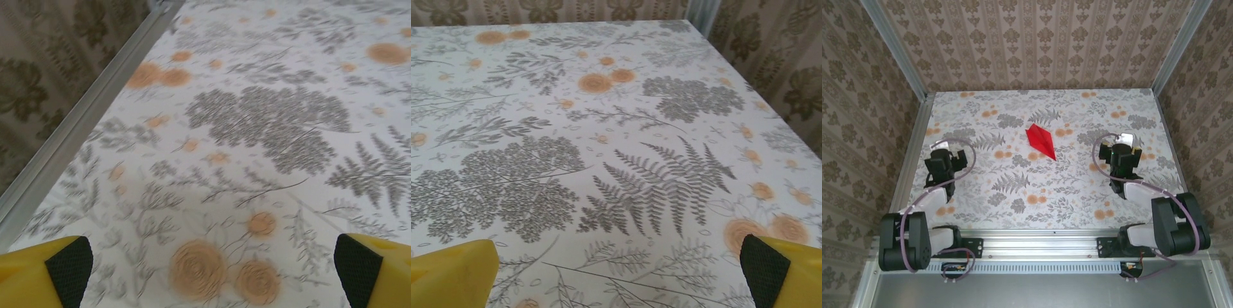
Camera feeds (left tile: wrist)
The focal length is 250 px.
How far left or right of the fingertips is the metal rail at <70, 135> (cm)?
My estimate is 15.2cm to the left.
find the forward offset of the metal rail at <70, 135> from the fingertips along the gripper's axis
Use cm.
Approximately 18.3cm.
